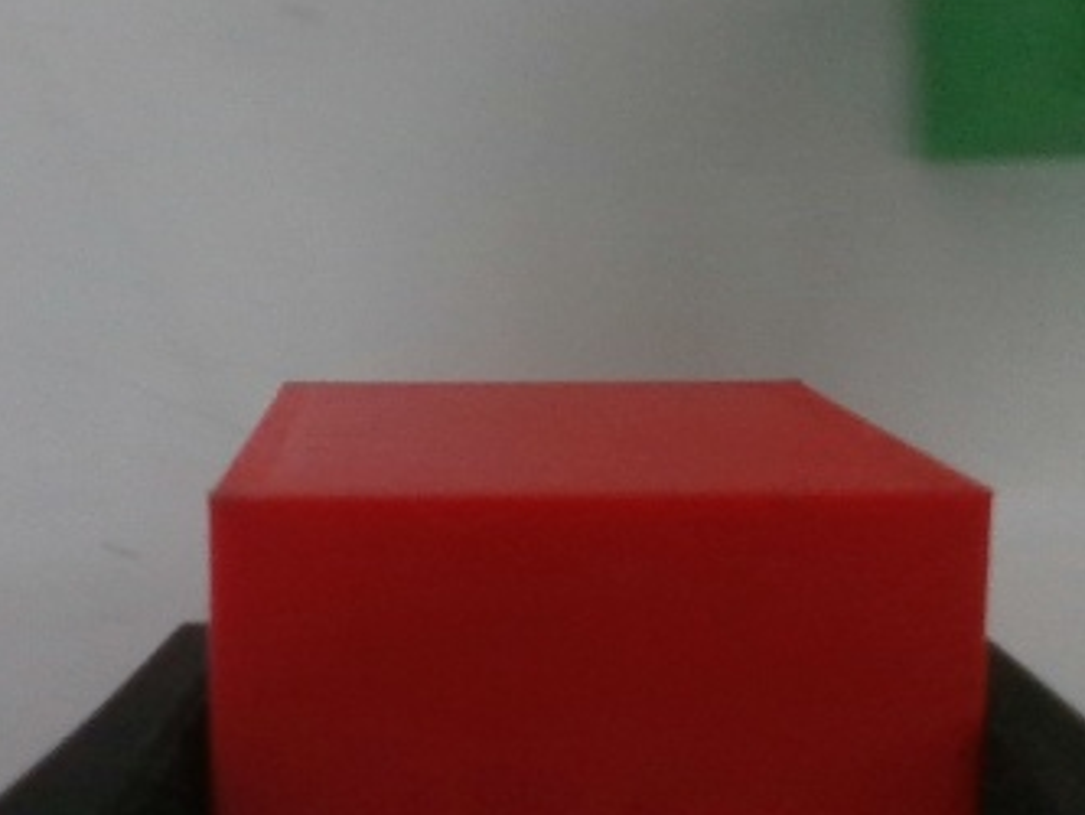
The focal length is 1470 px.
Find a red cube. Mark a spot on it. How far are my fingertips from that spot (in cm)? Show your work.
Where the fingertips would meet: pixel (568, 755), depth ≈ 11.9 cm
Red cube: pixel (597, 604), depth ≈ 9.7 cm
Ahead = object depth - fingertip depth = 9.7 - 11.9 = -2.2 cm
Right of the fingertips ≈ 0.1 cm
Down from the fingertips ≈ -1.6 cm
Total distance = √(ahead² + right² + down²) = √((-2.2)² + 0.1² + (-1.6)²) = 2.7 cm
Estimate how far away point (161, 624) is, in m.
0.182
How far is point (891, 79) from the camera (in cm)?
18.1
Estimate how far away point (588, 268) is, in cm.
18.1
